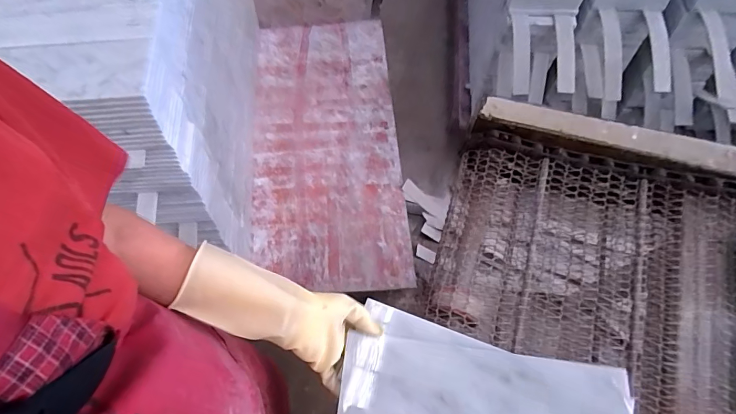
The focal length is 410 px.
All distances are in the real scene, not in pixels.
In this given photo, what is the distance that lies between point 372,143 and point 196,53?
0.684 meters

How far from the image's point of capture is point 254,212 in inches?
47.73

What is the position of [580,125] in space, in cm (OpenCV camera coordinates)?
(31.9, -12.1, 67.7)

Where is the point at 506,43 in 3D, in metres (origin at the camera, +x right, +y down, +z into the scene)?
(0.368, -0.441, 1.202)

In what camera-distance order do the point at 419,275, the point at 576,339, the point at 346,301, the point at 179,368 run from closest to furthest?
the point at 179,368 < the point at 346,301 < the point at 576,339 < the point at 419,275

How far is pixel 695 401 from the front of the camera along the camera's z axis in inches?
20.21

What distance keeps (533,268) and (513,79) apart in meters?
0.871

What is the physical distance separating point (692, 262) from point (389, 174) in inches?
33.94

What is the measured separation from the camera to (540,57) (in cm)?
123.8

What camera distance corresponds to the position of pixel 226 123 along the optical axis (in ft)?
3.293

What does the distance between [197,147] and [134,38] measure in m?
0.221

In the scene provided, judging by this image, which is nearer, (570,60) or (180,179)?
(180,179)

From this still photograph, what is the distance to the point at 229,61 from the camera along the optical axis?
3.576ft

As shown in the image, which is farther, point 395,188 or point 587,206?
point 395,188

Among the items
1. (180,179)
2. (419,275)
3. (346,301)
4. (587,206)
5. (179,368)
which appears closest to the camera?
(179,368)

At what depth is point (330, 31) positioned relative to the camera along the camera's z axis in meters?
1.649

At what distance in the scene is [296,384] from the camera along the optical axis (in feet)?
3.665

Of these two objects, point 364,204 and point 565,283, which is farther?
point 364,204

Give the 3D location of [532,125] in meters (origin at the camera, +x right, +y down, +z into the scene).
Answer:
(0.251, -0.124, 0.683)

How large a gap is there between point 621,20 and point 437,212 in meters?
0.712

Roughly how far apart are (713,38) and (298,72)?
1207 millimetres

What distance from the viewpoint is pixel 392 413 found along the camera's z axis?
460 mm

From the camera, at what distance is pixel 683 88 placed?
1331 millimetres
